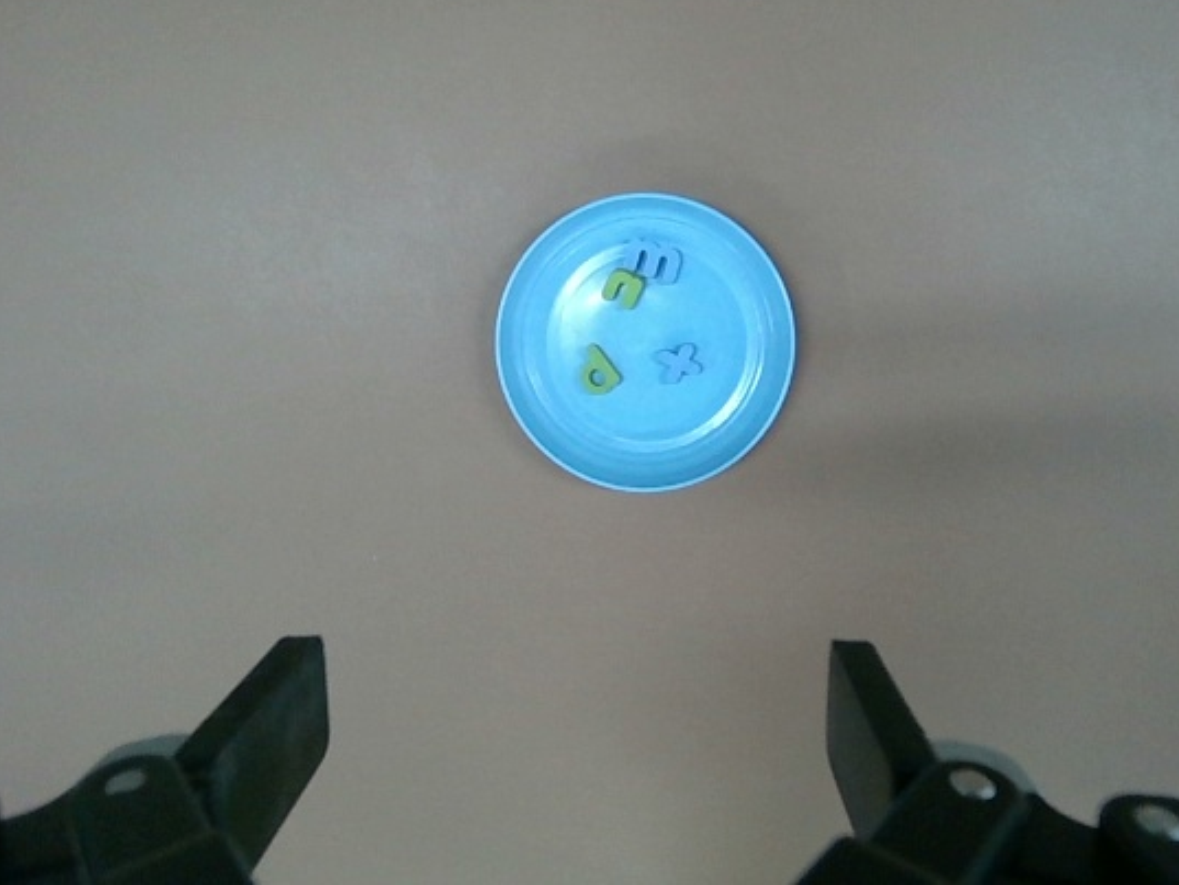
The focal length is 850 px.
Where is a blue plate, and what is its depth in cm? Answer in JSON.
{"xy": [679, 444], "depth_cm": 58.9}
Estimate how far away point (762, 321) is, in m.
0.577
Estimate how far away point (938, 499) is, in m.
0.598
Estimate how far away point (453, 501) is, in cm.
61.0
